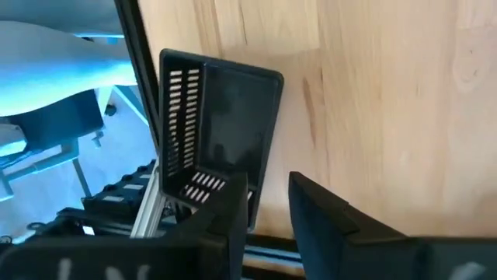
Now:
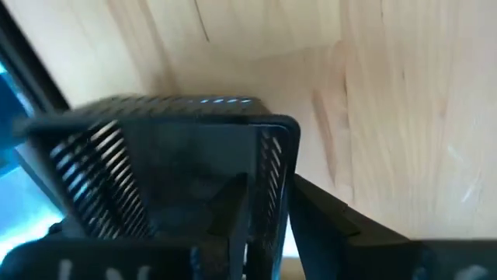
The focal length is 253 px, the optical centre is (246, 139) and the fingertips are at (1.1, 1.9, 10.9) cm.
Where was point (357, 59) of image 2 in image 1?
[328, 60]
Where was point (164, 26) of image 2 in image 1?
[223, 31]
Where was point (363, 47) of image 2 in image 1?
[331, 53]
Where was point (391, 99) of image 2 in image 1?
[348, 87]
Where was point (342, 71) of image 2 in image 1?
[319, 66]
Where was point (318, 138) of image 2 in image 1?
[305, 111]
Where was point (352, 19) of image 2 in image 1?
[325, 36]
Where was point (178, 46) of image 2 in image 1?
[230, 46]
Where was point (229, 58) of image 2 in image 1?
[257, 54]
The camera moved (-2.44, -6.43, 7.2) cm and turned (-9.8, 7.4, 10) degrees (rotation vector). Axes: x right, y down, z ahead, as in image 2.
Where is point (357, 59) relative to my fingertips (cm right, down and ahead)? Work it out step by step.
Match in image 1: (328, 60)
Lens distortion: small
With the camera's turn undone = (328, 60) rotated by (9.8, -7.4, -10) degrees = (279, 2)
Parallax in x = 279 - 357 = -78 px
Pixels from centre = 279 - 246 = 33 px
Depth = (focal length * move right - pixels from centre * move ahead) / parallax = (253 * (-2.44) - 33 * 7.2) / (-78) = (-617.32 - 237.6) / (-78) = -854.92 / (-78) = 11.0 cm
Right of the camera = (x - centre x) * depth / focal length = (357 - 246) * 11.0 / 253 = 4.8 cm
Down from the camera = (y - centre y) * depth / focal length = (59 - 139) * 11.0 / 253 = -3.5 cm
From the fingertips = (right, down, depth) - fingertips = (4.8, -3.5, 11.0) - (1.1, 1.9, 10.9) = (3.7, -5.4, 0.1) cm
Would the fingertips close on that exact spot? no
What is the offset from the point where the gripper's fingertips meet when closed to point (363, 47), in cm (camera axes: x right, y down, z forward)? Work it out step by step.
Match in image 1: (331, 53)
Lens distortion: small
With the camera's turn undone = (331, 53) rotated by (9.8, -7.4, -10) degrees = (281, -7)
Parallax in x = 281 - 363 = -82 px
Pixels from centre = 281 - 246 = 35 px
Depth = (focal length * move right - pixels from centre * move ahead) / parallax = (253 * (-2.44) - 35 * 7.2) / (-82) = (-617.32 - 252) / (-82) = -869.32 / (-82) = 10.6 cm
Right of the camera = (x - centre x) * depth / focal length = (363 - 246) * 10.6 / 253 = 4.9 cm
Down from the camera = (y - centre y) * depth / focal length = (47 - 139) * 10.6 / 253 = -3.9 cm
From the fingertips = (right, down, depth) - fingertips = (4.9, -3.9, 10.6) - (1.1, 1.9, 10.9) = (3.8, -5.8, -0.3) cm
Would the fingertips close on that exact spot? no
